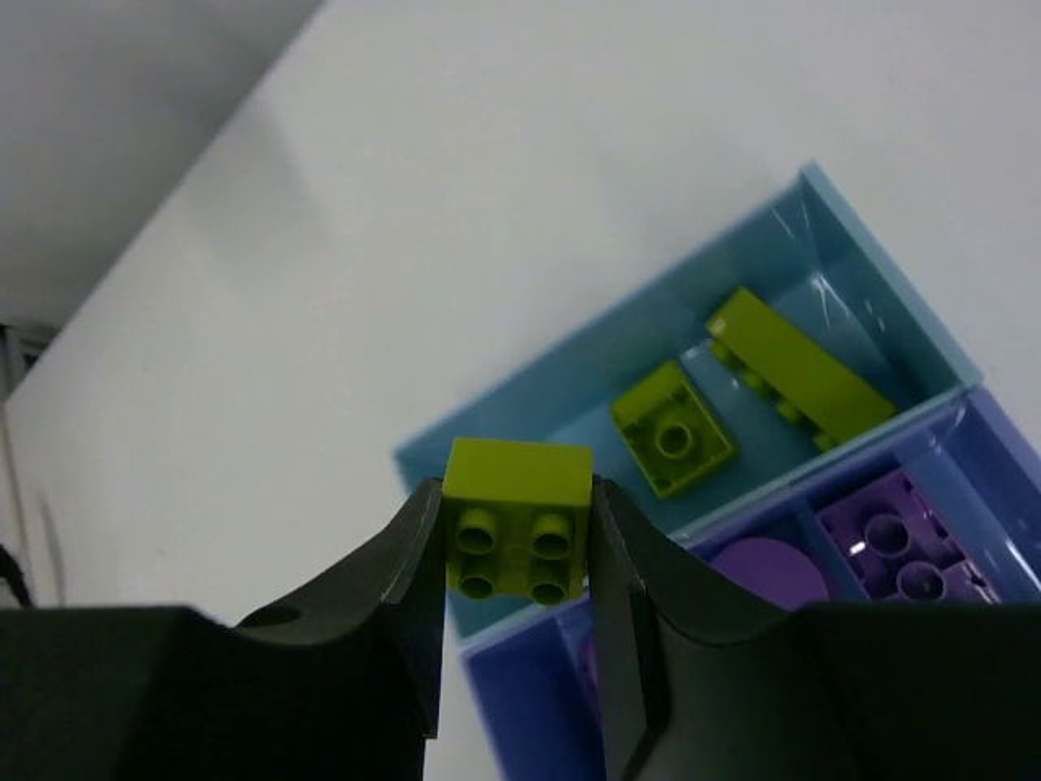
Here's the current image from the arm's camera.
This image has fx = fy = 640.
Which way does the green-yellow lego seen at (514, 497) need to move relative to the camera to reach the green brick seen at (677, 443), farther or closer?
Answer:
farther
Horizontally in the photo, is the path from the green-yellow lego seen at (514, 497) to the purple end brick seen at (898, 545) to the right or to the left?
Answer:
right
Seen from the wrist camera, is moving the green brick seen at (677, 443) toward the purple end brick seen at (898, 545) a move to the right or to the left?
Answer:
right
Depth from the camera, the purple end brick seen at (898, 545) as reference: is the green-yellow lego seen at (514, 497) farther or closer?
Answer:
closer
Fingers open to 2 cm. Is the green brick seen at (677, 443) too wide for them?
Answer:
yes
